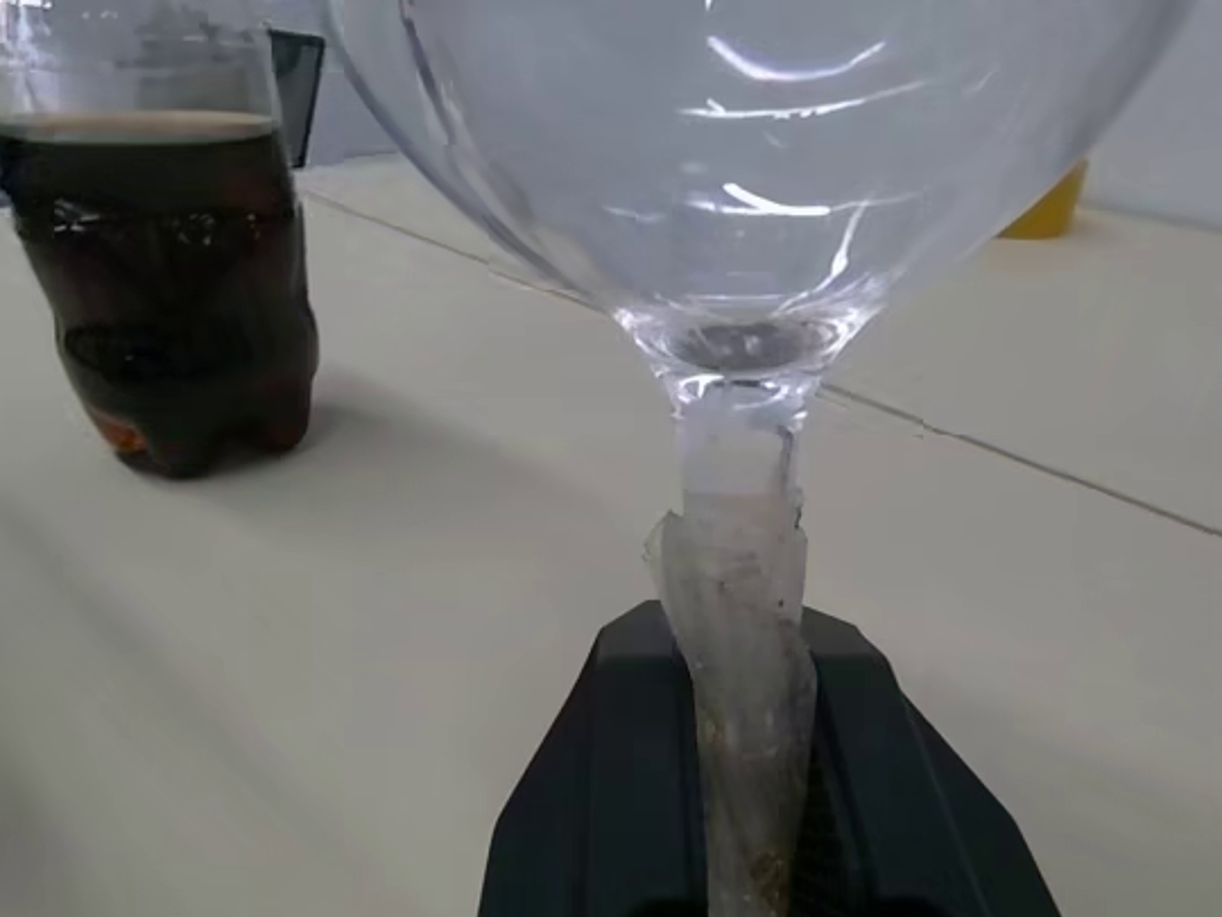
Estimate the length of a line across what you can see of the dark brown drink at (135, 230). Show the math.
True size: about 6.6 cm
Opposite edges: (23, 253), (298, 199)
Size in pixels = sqrt((298 - 23)^2 + (253 - 199)^2) = 280 px
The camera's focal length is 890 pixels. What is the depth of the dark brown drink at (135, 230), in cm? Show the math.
Depth = focal length * true size / size in pixels = 890 * 6.6 / 280 = 21.0 cm
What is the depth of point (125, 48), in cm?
20.4
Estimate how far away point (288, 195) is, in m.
0.235
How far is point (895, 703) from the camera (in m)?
0.073
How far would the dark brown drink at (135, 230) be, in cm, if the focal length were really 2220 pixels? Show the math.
Depth = focal length * true size / size in pixels = 2220 * 6.6 / 280 = 52.3 cm
